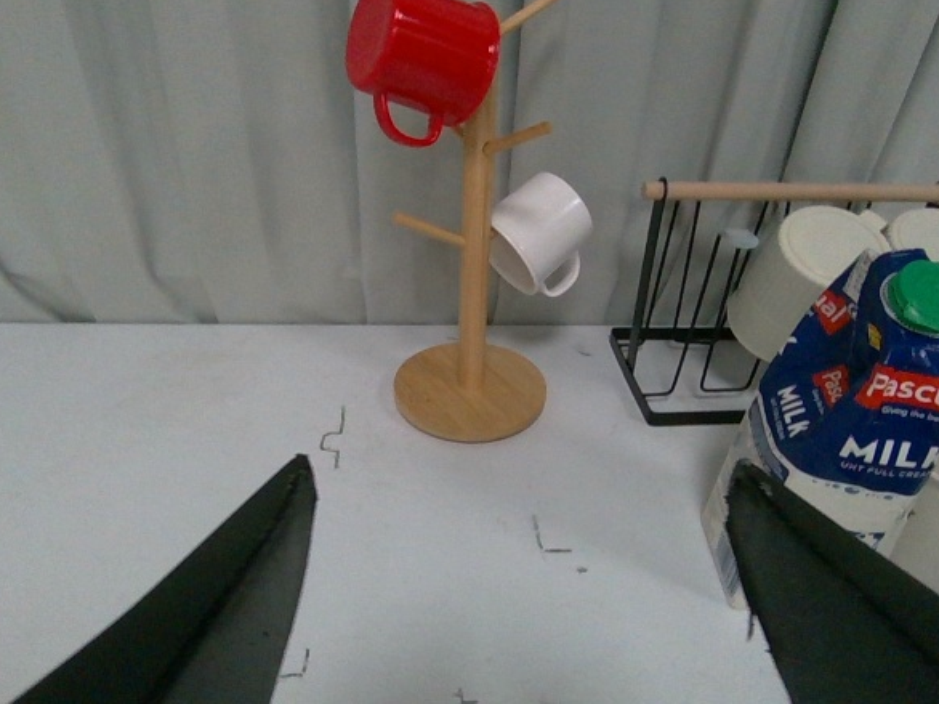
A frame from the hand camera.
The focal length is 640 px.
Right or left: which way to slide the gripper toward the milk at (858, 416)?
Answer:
From what I can see, right.
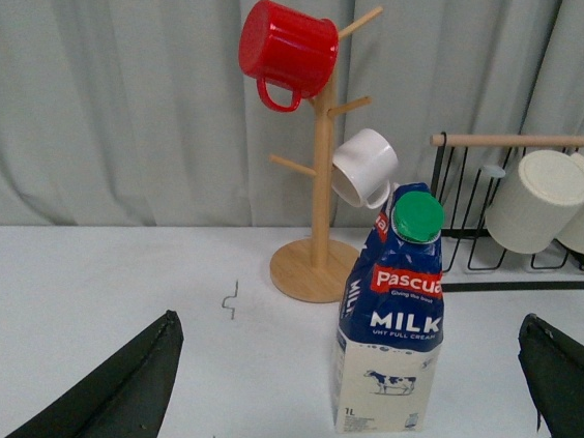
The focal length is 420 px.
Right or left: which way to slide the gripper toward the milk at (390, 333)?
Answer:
From what I can see, right.
